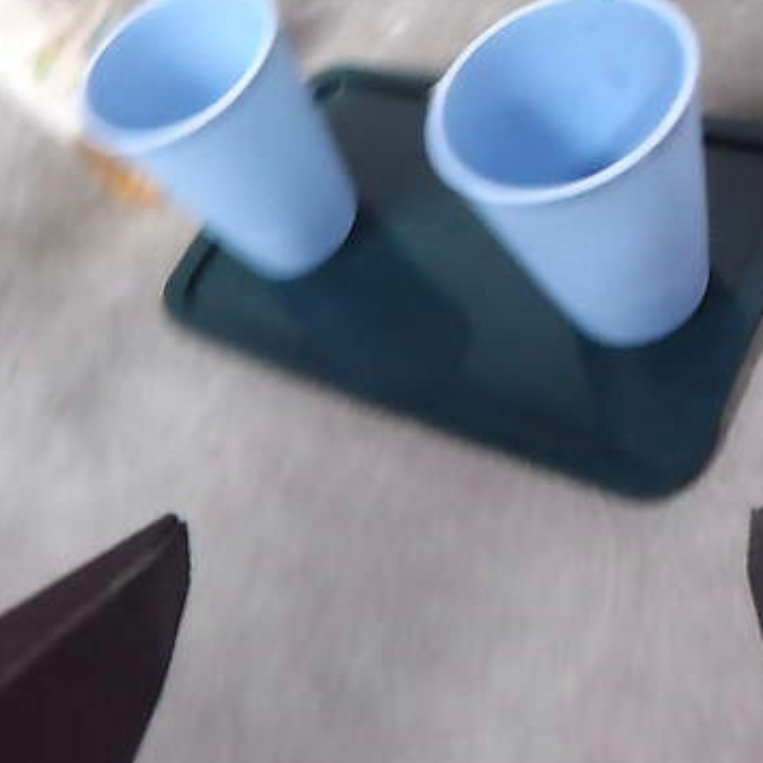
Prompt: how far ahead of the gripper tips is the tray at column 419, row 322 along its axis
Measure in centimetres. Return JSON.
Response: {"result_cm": 26.9}

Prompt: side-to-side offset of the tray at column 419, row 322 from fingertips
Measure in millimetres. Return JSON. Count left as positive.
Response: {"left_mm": 21}

